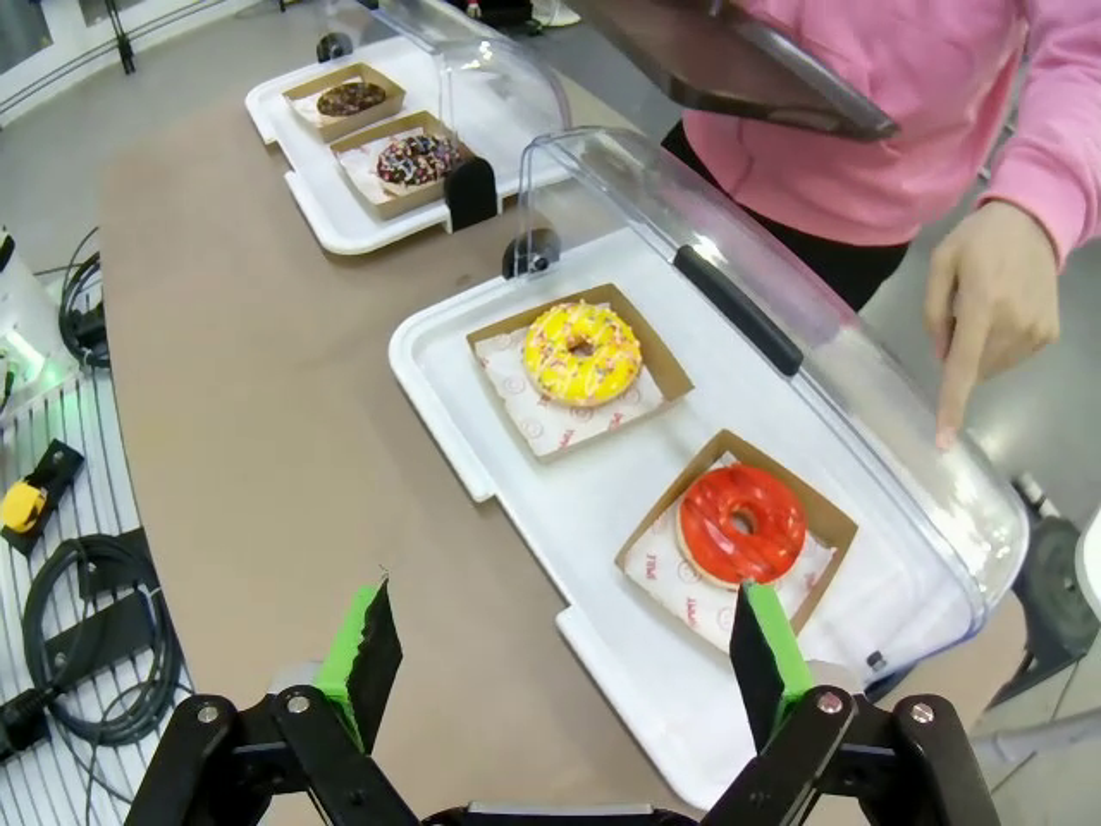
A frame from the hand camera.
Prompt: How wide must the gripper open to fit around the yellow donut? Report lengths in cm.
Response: 9.4 centimeters

